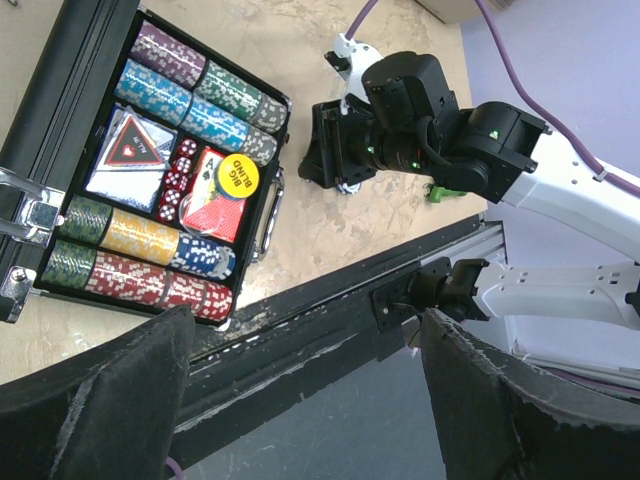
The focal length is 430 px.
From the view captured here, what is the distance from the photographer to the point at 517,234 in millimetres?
873

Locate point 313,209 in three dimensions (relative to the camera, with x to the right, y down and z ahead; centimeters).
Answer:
(-0.9, -4.3, 60.5)

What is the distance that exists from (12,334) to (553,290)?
56.7 centimetres

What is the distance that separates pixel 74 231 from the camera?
1.278 feet

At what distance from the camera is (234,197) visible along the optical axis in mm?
491

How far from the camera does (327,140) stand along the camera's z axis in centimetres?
49.7

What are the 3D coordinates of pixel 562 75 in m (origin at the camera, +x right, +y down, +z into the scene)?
(0.418, -0.283, 0.726)

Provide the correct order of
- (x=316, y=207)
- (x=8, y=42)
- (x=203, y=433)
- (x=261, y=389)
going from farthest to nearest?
(x=316, y=207) → (x=261, y=389) → (x=203, y=433) → (x=8, y=42)

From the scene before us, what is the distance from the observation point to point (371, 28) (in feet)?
2.215

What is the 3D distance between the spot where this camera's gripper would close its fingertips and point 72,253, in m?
0.322

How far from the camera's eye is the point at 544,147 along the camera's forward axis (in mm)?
373

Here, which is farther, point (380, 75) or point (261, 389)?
point (261, 389)

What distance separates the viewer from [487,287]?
1.872 feet

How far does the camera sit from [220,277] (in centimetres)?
47.8

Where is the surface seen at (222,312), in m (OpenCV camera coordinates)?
(-0.107, 0.079, 0.472)

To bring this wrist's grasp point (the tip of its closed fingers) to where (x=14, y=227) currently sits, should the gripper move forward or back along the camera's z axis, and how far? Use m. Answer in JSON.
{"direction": "forward", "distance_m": 0.036}

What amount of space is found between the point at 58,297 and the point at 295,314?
286mm

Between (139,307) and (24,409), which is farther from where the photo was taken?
(139,307)

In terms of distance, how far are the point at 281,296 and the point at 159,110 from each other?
0.887ft

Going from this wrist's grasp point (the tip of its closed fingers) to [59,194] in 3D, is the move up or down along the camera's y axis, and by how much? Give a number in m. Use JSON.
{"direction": "up", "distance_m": 0.047}

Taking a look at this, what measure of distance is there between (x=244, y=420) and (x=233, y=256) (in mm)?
208

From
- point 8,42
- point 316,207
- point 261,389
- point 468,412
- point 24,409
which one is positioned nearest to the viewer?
point 24,409

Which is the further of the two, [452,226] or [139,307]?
[452,226]

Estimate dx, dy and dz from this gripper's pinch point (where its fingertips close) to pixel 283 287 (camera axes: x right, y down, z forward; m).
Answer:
(-0.044, 0.038, 0.425)

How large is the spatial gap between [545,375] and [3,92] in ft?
1.572

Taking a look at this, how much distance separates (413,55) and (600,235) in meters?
0.236

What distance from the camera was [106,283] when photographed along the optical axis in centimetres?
40.1
